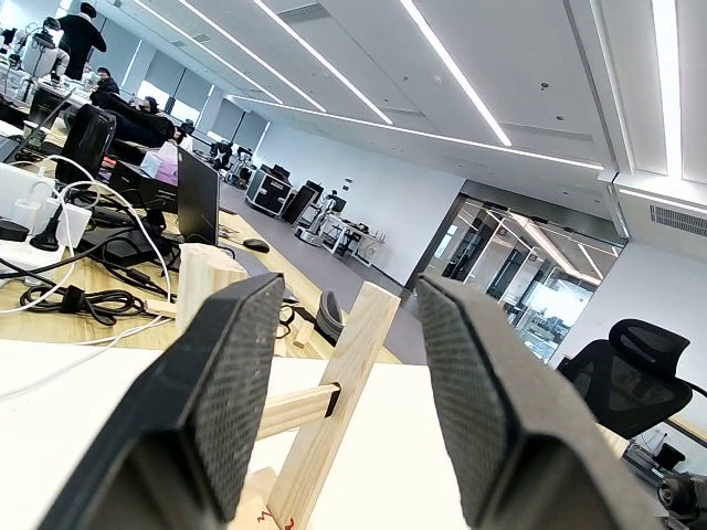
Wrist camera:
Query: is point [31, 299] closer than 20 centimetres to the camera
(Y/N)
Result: N.
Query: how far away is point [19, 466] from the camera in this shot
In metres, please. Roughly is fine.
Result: 0.25 metres.
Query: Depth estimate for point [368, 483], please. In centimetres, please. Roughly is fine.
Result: 42 centimetres.
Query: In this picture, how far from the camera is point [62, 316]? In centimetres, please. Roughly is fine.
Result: 43 centimetres.
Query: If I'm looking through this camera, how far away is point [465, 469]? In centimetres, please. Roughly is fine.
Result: 7 centimetres.
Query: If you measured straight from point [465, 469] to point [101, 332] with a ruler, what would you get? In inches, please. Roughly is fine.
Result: 20 inches.
